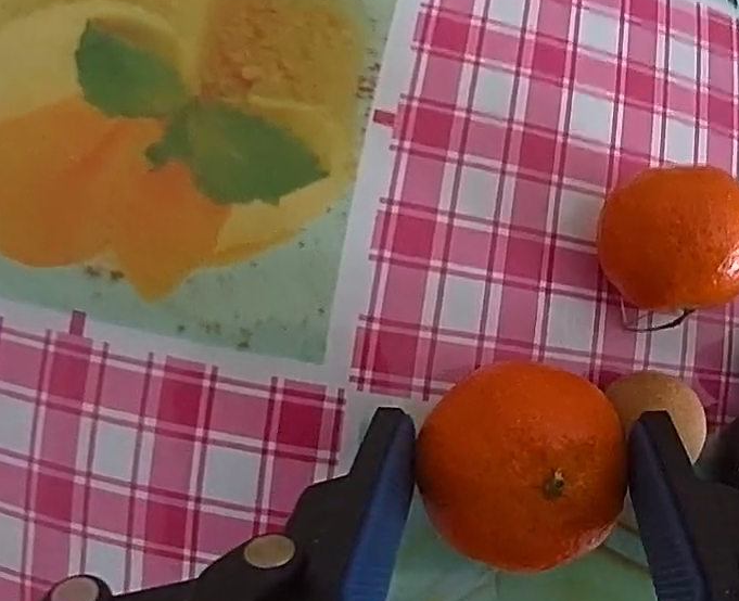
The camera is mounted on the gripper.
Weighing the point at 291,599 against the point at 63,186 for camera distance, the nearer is the point at 291,599.
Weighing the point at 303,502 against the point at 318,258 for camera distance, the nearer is the point at 303,502.
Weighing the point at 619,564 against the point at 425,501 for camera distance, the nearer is the point at 425,501.
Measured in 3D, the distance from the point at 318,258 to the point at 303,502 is 6.1 cm.
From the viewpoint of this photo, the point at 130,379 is 13.6 cm away.
